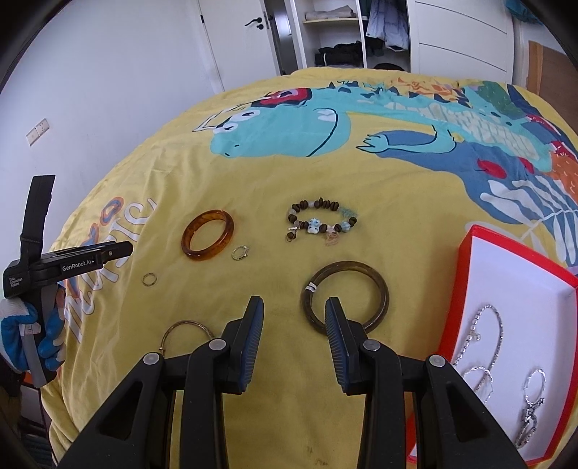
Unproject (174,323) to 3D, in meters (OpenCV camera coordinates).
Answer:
(-0.129, 0.083, 0.205)

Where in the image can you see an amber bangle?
[206, 257]

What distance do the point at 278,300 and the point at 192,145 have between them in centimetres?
46.2

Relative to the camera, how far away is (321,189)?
0.281 meters

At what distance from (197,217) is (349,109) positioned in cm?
41.5

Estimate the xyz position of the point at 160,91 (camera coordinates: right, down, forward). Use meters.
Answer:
(-1.133, -1.314, 1.297)

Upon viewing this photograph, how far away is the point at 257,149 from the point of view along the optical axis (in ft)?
1.240

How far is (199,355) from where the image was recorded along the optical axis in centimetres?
6.6

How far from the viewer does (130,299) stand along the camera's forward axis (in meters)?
0.227

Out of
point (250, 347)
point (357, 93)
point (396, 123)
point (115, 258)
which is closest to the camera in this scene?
point (250, 347)

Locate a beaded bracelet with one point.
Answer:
[313, 227]

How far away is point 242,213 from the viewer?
28.2cm

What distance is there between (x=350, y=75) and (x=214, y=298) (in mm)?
940

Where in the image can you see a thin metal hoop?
(190, 322)

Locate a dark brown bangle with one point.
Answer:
[347,265]

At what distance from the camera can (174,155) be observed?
0.452m

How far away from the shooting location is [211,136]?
47.9 centimetres

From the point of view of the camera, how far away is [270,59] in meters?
1.257

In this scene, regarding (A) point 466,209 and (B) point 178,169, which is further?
(B) point 178,169

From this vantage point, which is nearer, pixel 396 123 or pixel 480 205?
pixel 480 205

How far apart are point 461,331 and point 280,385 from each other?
163 millimetres
